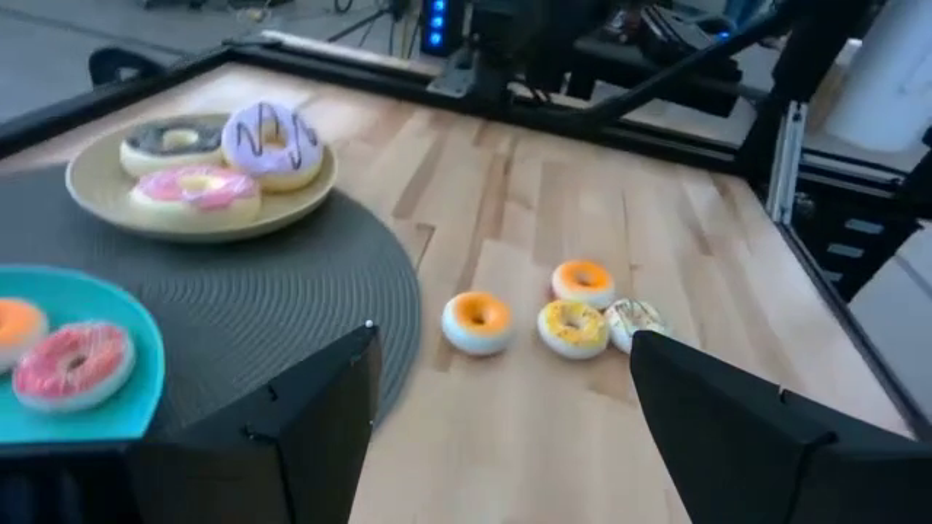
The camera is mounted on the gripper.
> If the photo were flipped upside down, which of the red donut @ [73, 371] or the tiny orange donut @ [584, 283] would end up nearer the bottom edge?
The tiny orange donut
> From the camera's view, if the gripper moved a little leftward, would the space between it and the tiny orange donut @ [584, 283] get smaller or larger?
Larger
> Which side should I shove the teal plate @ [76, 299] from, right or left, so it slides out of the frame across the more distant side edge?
Left
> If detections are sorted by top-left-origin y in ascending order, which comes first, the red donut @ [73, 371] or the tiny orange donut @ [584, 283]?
The tiny orange donut
